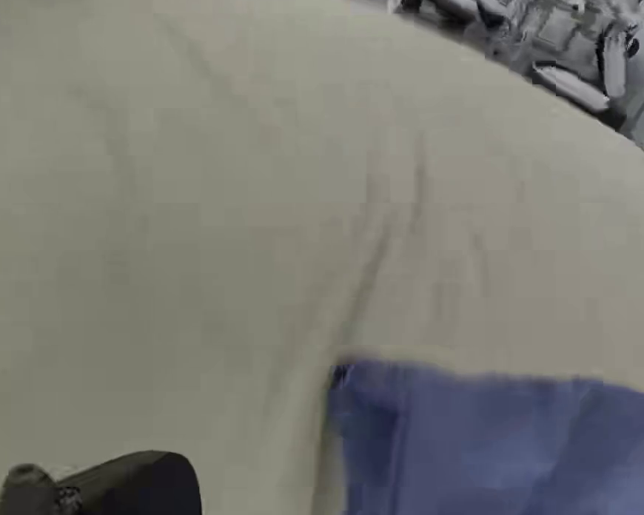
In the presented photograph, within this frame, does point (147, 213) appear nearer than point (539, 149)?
Yes

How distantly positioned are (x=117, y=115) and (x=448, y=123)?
360 millimetres

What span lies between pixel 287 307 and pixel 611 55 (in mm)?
2754

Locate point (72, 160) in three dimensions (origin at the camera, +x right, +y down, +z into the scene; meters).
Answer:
(-0.166, -0.059, 0.245)

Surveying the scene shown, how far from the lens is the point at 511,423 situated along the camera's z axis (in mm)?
199

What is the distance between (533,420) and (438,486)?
76 millimetres

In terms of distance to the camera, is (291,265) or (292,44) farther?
(292,44)

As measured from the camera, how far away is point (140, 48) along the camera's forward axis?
379 millimetres

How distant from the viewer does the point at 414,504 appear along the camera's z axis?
0.160 m

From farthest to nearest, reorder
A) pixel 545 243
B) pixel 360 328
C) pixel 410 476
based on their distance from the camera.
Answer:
pixel 545 243, pixel 360 328, pixel 410 476

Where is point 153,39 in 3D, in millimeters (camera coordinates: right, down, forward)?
(-194, -227, 402)

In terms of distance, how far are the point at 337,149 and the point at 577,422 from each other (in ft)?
0.891

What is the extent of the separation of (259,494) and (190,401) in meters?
0.048

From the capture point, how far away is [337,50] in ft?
1.752

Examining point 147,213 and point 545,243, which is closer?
point 147,213

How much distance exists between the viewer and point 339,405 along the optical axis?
0.187 metres

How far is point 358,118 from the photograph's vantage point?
400 mm

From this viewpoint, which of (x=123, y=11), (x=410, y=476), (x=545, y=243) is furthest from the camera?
(x=123, y=11)

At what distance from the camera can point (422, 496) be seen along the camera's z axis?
0.163m

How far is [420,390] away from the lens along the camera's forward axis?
0.202 metres

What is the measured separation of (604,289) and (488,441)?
0.232 meters

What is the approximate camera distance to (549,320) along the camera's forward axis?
0.886 ft

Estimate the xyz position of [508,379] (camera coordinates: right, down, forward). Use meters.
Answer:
(0.106, 0.073, 0.221)
